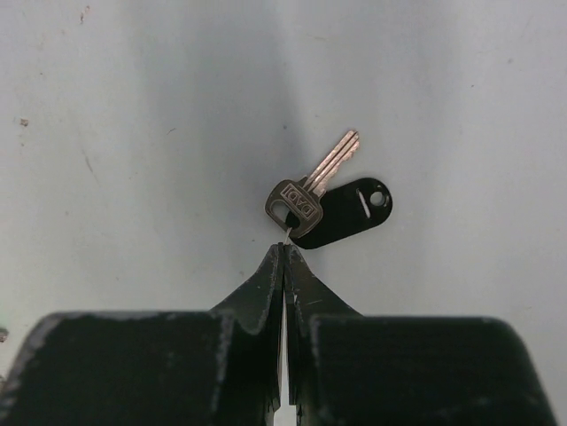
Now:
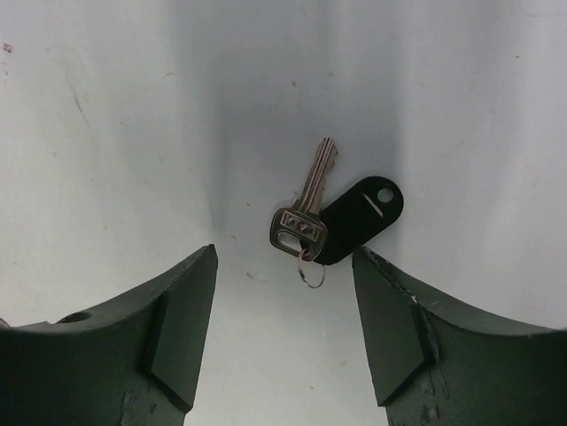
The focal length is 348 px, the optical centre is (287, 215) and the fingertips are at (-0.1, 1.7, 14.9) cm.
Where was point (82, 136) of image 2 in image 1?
[93, 194]
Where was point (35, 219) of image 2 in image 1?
[48, 278]
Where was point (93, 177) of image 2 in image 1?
[104, 231]
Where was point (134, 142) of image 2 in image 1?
[142, 194]
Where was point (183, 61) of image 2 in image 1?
[185, 118]
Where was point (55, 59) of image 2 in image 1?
[67, 127]
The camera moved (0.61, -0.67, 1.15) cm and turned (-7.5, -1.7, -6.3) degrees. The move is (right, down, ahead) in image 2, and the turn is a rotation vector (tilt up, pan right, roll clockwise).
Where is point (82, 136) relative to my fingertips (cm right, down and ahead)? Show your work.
In image 1: (93, 194)
Lens distortion: small
Without the rotation = (93, 194) rotated by (7.5, 1.7, 6.3) degrees = (108, 128)
Parallax in x = 108 - 82 = 26 px
Pixels from centre = 108 - 287 = -179 px
Depth = (focal length * move right - pixels from centre * move ahead) / parallax = (348 * 0.61 - (-179) * 1.15) / 26 = (212.28 - (-205.85)) / 26 = 418.13 / 26 = 16.1 cm
Right of the camera = (x - centre x) * depth / focal length = (82 - 287) * 16.1 / 348 = -9.5 cm
Down from the camera = (y - centre y) * depth / focal length = (136 - 215) * 16.1 / 348 = -3.7 cm
Offset = (right, down, depth) - fingertips = (-9.5, -3.7, 16.1) - (-0.1, 1.7, 14.9) = (-9.4, -5.4, 1.2) cm
Between the fingers? no
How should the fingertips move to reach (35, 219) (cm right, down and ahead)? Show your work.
In image 1: (48, 278)
Lens distortion: small
Without the rotation = (48, 278) rotated by (7.5, 1.7, 6.3) degrees = (62, 206)
Parallax in x = 62 - 35 = 27 px
Pixels from centre = 62 - 287 = -225 px
Depth = (focal length * move right - pixels from centre * move ahead) / parallax = (348 * 0.61 - (-225) * 1.15) / 27 = (212.28 - (-258.75)) / 27 = 471.03 / 27 = 17.4 cm
Right of the camera ~ -12.8 cm
Down from the camera ~ 0.2 cm
Offset = (right, down, depth) - fingertips = (-12.8, 0.2, 17.4) - (-0.1, 1.7, 14.9) = (-12.7, -1.5, 2.5) cm
Between the fingers? no
